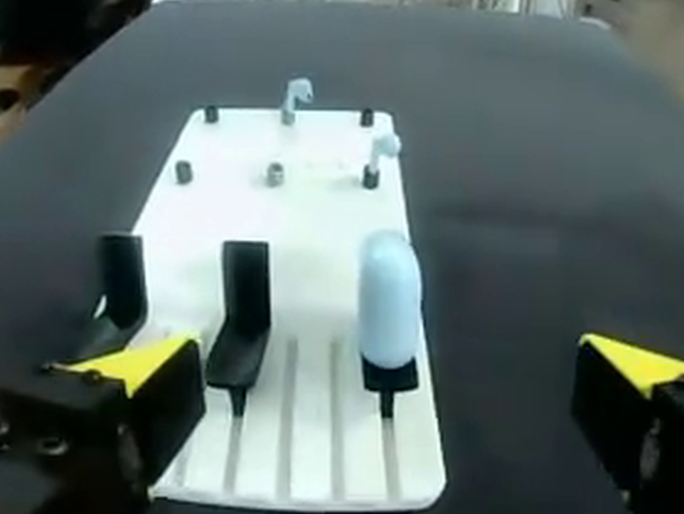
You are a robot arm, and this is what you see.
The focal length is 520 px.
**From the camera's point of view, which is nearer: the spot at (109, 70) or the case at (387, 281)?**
the case at (387, 281)

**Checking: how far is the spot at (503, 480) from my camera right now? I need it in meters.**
0.183 m

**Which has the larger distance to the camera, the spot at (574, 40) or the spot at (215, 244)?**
the spot at (574, 40)

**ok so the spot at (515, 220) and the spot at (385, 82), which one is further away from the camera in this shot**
the spot at (385, 82)

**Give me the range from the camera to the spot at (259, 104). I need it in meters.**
0.411 m

